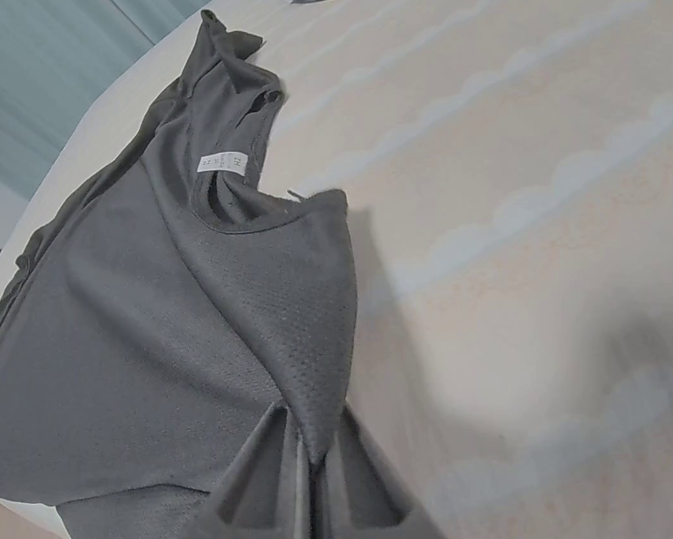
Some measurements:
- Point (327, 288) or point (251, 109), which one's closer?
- The closer one is point (327, 288).
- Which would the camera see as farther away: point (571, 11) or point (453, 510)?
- Probably point (571, 11).
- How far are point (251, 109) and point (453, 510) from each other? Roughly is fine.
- ~27 centimeters
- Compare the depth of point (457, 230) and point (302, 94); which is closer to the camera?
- Looks like point (457, 230).
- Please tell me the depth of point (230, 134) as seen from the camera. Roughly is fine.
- That's 24 centimeters.
